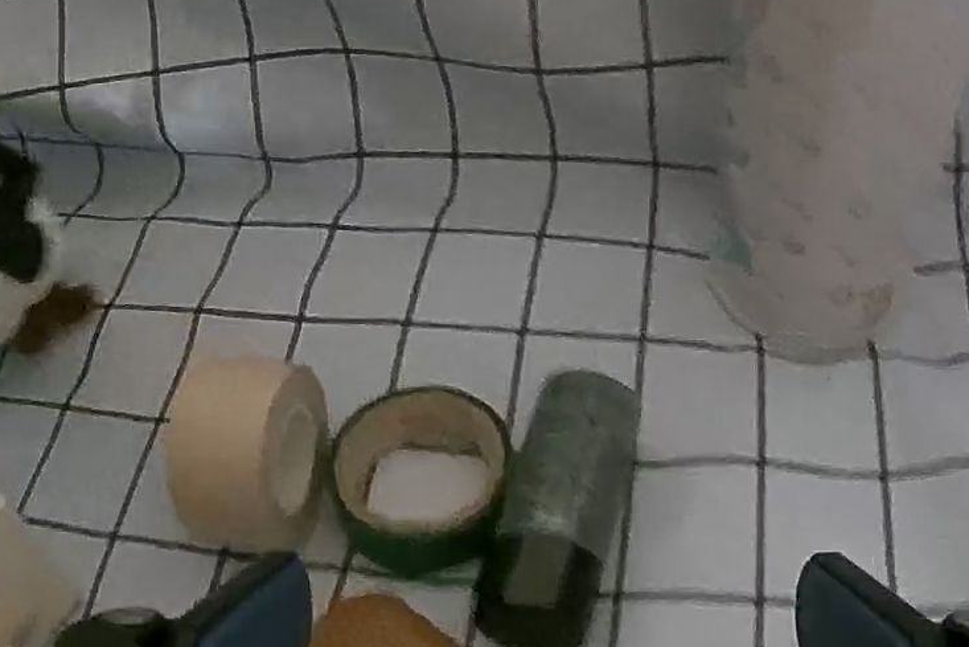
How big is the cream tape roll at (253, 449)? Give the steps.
Real span ≈ 4.9 cm
Opposite edges: (232, 552), (253, 354)
Span in pixels = √((253 − 232)² + (552 − 354)²) = 199 px
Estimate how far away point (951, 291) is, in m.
0.29
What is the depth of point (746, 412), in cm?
26.6
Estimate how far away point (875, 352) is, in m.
0.28
